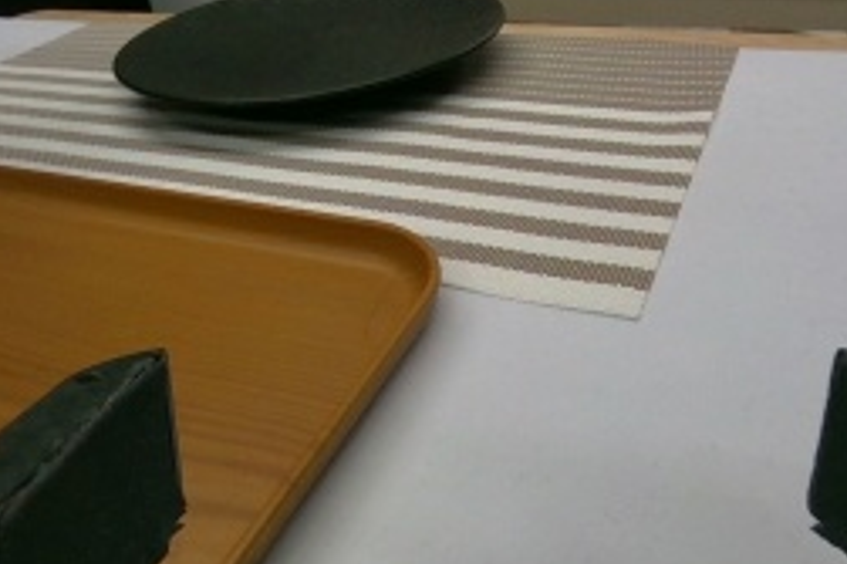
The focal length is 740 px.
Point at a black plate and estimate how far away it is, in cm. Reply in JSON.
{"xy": [302, 42], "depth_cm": 42.1}
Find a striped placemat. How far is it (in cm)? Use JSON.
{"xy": [524, 157], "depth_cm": 30.0}
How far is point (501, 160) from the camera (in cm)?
29.8
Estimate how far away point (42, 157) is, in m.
0.343
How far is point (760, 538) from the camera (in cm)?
15.1
